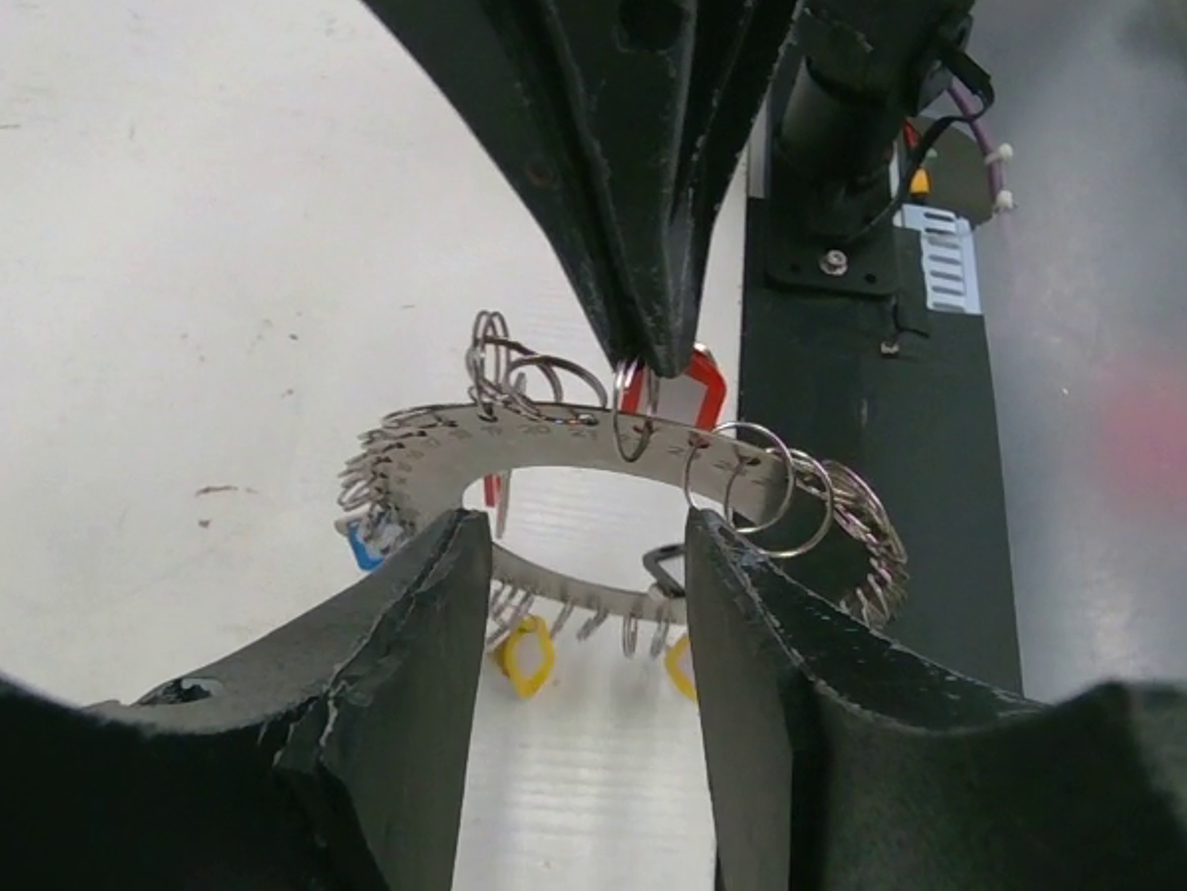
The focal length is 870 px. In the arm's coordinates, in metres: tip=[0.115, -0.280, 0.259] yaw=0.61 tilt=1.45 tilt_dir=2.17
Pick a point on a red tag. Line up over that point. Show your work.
Red tag: pixel (695, 393)
Where the gripper would land: (548, 776)
Gap right in the picture ≈ 0.022 m
Gap up in the picture ≈ 0.036 m
Picture right, in the arm's axes = (cos(yaw), sin(yaw)) = (cos(0.61), sin(0.61)) = (0.820, 0.573)
Picture up, in the arm's axes = (-sin(yaw), cos(yaw)) = (-0.573, 0.820)
Move = gap right * picture right + gap up * picture up = 0.022 * (0.820, 0.573) + 0.036 * (-0.573, 0.820) = (-0.003, 0.042) m
Target = tip + move = (0.115, -0.280) + (-0.003, 0.042) = (0.112, -0.238) m
Distance to move = sqrt((-0.003)^2 + 0.042^2) = 0.042 m
Already lined up (within 0.02 m)? 0.042 >= 0.02, so no
